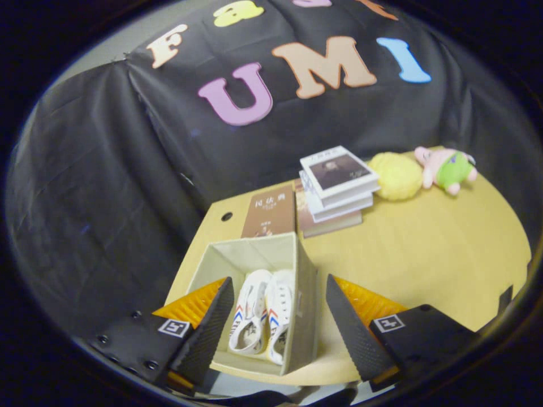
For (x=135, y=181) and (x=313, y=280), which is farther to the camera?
(x=135, y=181)

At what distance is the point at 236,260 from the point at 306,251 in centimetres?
18.0

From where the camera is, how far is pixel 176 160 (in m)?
0.867

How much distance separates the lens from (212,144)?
0.816 meters

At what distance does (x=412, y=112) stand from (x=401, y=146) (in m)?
0.200

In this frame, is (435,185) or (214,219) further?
(214,219)

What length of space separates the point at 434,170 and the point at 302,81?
59.7 cm

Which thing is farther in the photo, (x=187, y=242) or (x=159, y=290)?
(x=187, y=242)

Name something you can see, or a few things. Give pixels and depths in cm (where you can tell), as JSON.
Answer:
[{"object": "plush toy", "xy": [448, 168]}, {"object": "brown book", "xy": [270, 212], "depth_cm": 58.3}, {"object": "box", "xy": [305, 293], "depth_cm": 26.1}, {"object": "yellow ball", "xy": [396, 177], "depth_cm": 40.2}, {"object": "table", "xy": [423, 259], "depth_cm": 28.7}]

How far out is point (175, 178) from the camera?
33.32 inches

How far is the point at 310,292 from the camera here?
28.9cm

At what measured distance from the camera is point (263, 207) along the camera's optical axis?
24.42 inches

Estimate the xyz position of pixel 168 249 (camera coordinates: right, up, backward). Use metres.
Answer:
(-0.501, -0.246, -0.777)

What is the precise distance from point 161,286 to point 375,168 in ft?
3.317

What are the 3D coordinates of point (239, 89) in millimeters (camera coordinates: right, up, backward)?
(-140, 550, -626)

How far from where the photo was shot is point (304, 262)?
0.293m

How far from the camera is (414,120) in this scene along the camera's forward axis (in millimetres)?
542

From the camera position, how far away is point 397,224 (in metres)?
0.390
